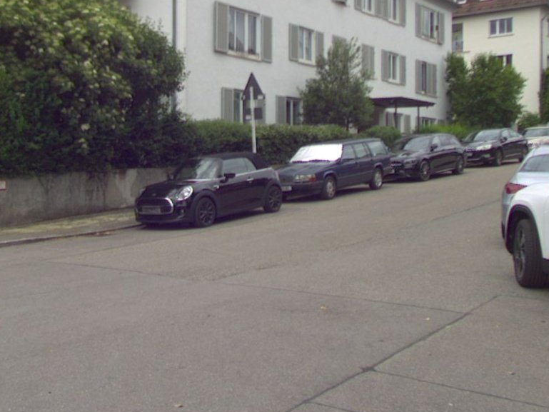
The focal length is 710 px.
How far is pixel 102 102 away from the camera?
16356 mm

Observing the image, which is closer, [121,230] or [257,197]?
[121,230]

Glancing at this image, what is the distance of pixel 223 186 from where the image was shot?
49.7ft

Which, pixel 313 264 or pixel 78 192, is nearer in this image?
pixel 313 264

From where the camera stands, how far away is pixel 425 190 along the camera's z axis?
18205mm

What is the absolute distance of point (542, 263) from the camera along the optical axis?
25.9 feet

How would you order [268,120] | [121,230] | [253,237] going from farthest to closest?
[268,120], [121,230], [253,237]

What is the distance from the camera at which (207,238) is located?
11.9 meters

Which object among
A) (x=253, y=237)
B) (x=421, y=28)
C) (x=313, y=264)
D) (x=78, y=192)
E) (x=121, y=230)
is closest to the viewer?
(x=313, y=264)

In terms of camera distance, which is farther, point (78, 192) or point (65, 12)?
point (78, 192)

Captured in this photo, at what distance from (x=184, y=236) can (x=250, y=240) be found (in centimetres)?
140

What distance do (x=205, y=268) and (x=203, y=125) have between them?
11463mm

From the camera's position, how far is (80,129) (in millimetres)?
15681

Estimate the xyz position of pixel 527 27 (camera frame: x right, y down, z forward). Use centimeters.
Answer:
(1897, -1326, 5647)

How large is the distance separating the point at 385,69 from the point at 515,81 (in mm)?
10020

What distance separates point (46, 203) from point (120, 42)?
393cm

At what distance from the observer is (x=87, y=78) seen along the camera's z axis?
15353 mm

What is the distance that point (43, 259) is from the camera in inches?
394

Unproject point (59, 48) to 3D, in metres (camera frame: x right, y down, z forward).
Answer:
(-4.65, -3.32, 14.88)

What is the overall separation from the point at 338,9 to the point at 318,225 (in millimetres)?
20645

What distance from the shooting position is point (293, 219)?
14126mm

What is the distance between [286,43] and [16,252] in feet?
63.2

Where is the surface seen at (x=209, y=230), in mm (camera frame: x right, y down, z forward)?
(-1199, 428, 13064)
